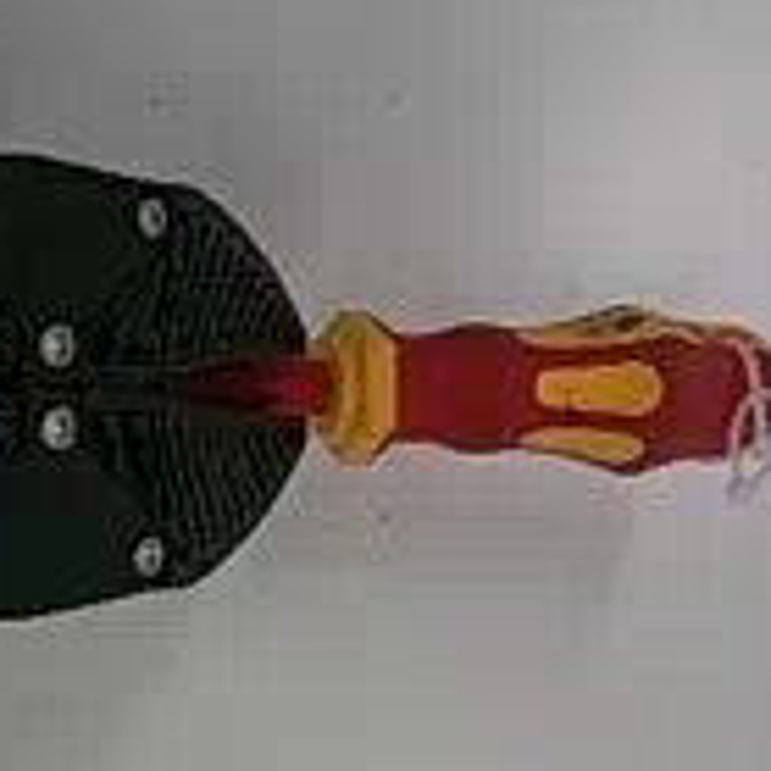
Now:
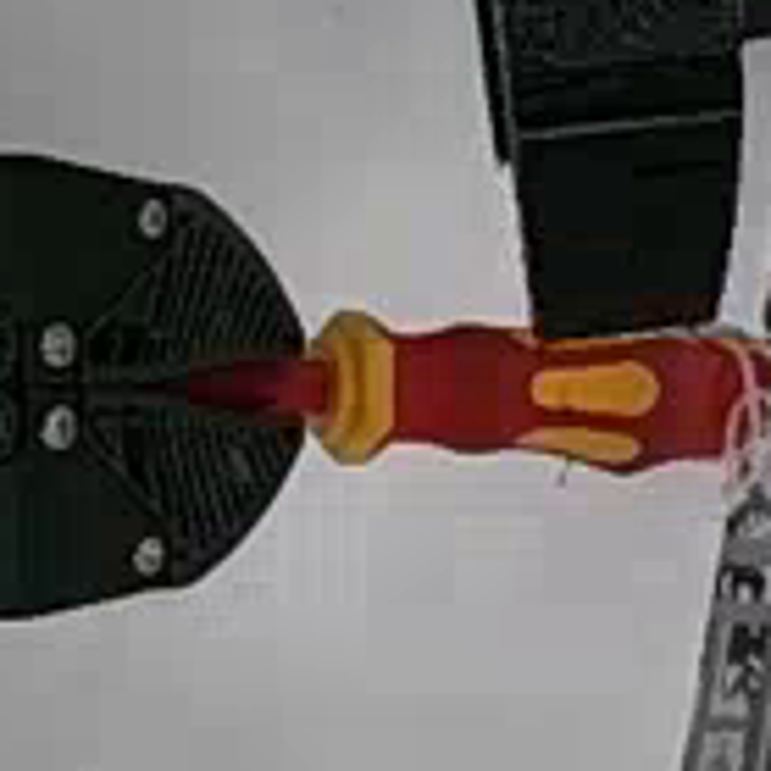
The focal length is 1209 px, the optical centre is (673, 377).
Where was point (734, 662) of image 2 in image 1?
out of view
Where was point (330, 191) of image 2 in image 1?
out of view
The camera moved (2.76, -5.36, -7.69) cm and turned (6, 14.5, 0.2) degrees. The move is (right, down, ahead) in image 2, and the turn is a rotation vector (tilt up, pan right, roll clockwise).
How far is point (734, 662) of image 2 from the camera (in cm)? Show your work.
In image 1: out of view, so can't triangulate
Estimated depth ≈ 222.0 cm
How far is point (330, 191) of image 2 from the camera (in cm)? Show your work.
In image 1: out of view, so can't triangulate
Estimated depth ≈ 39.9 cm
